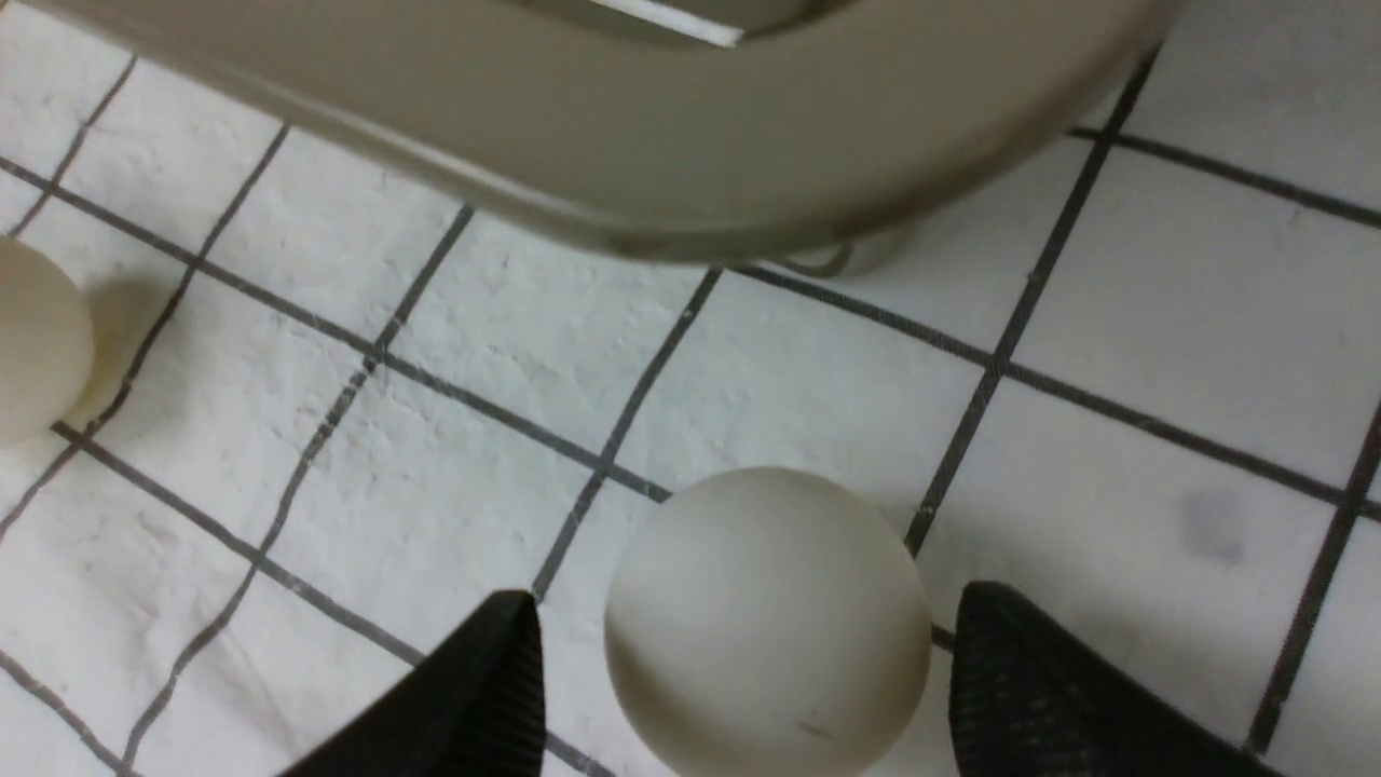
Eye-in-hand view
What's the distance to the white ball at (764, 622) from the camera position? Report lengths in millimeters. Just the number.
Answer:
107
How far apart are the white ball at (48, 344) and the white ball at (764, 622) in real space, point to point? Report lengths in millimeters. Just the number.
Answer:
138
